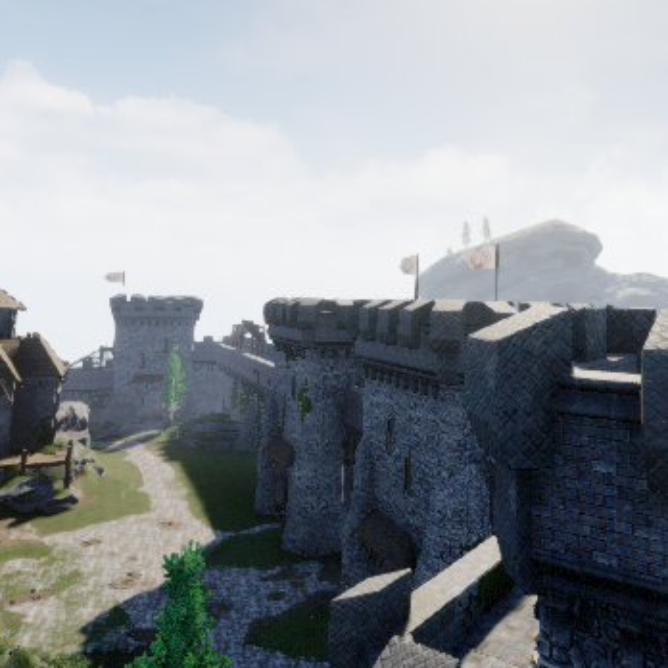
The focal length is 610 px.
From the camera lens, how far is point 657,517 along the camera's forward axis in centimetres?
796

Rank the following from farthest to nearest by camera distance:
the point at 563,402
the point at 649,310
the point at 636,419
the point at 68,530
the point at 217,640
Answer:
the point at 68,530, the point at 217,640, the point at 649,310, the point at 563,402, the point at 636,419

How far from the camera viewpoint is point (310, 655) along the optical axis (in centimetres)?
3345

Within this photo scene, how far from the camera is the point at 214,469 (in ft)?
219

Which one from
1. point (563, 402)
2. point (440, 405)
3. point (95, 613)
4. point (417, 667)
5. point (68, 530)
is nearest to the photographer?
point (563, 402)

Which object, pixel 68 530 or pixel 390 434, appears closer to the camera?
pixel 390 434

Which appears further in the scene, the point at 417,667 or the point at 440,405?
the point at 440,405

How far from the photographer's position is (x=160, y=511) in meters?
53.8

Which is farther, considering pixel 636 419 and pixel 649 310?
pixel 649 310

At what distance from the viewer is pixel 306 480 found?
45598mm

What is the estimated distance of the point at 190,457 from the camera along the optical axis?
7151cm

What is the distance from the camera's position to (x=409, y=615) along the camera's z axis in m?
14.6

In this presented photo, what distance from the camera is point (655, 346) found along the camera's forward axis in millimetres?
7449

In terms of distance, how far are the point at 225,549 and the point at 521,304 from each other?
86.9 feet

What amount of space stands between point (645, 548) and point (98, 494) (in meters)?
55.4

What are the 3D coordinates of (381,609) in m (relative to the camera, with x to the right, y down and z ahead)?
(1.10, 5.59, 13.70)

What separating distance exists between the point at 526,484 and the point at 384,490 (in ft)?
82.5

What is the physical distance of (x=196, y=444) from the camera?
76.3 metres

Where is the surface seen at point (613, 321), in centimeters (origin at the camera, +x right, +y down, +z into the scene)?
(609, -25, 1275)

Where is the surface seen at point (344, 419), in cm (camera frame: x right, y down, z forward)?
(111, 604, 4694)

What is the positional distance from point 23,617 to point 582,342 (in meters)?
36.4

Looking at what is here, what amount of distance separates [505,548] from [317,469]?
36.7 m

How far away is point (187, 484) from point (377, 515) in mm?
31672
